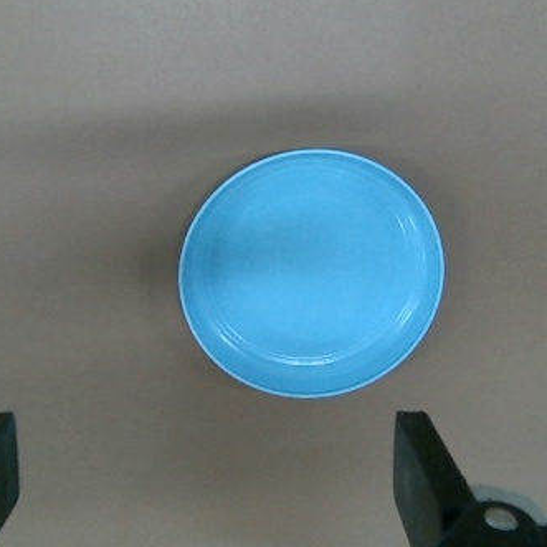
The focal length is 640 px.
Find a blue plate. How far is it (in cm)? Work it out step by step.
Position in the image: (314, 260)
Endpoints: (219, 365), (402, 182)
Size in pixels = √((402 − 219)² + (365 − 182)²) = 259 px
Physical size ≈ 19.5 cm
Depth = focal length × physical size ÷ size in pixels = 640 × 19.5 ÷ 259 = 48.2 cm
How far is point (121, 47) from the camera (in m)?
0.453
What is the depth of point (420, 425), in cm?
13.9
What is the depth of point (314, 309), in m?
0.502
